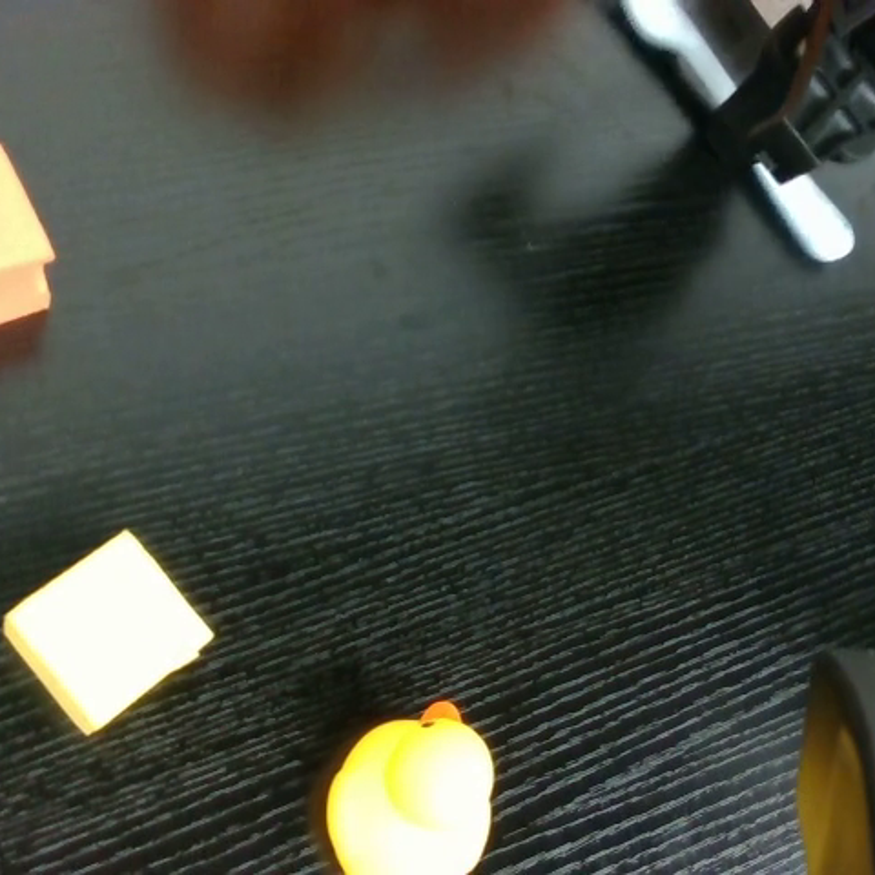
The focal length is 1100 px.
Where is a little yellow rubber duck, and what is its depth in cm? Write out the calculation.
Position in the image: (409, 802)
Edge pixels: (330, 788), (491, 788)
Size in pixels = 491 - 330 = 161 px
Physical size ≈ 4.5 cm
Depth = focal length × physical size / size in pixels = 1100 × 4.5 / 161 = 30.7 cm
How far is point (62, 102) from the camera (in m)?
0.364
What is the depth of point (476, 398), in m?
0.384
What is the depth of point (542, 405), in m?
0.393
